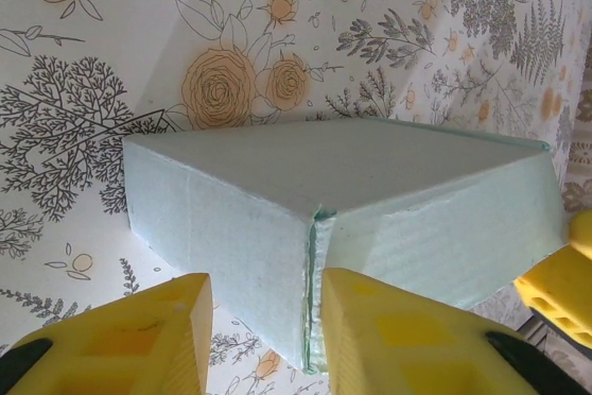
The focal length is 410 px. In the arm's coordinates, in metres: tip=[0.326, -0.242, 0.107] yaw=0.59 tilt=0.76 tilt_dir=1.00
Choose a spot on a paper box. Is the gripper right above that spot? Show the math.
Paper box: pixel (439, 213)
Where the gripper would land: (111, 199)
Offset right in the picture ≈ 0.062 m
Offset up in the picture ≈ 0.006 m, after correcting for the viewing angle (in raw pixels, the point is below the landing spot)
Picture right, in the arm's axes = (cos(yaw), sin(yaw)) = (cos(0.59), sin(0.59)) = (0.831, 0.556)
Picture up, in the arm's axes = (-sin(yaw), cos(yaw)) = (-0.556, 0.831)
Move = offset right * picture right + offset up * picture up = 0.062 * (0.831, 0.556) + 0.006 * (-0.556, 0.831) = (0.048, 0.039) m
Goal = tip + move = (0.326, -0.242) + (0.048, 0.039) = (0.374, -0.203) m
Distance to move = sqrt(0.048^2 + 0.039^2) = 0.062 m
Lined up (within 0.02 m)? 0.062 >= 0.02, so no
